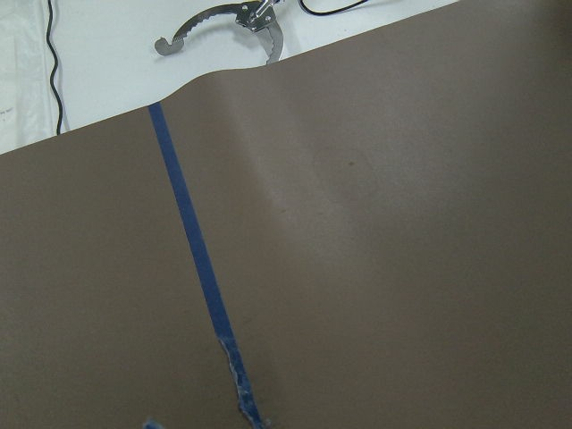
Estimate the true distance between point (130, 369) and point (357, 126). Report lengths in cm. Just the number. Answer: 22.7
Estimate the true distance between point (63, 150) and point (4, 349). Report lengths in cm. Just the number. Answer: 14.8
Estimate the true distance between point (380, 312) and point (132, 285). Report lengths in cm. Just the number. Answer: 15.9
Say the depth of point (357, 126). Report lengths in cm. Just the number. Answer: 31.4
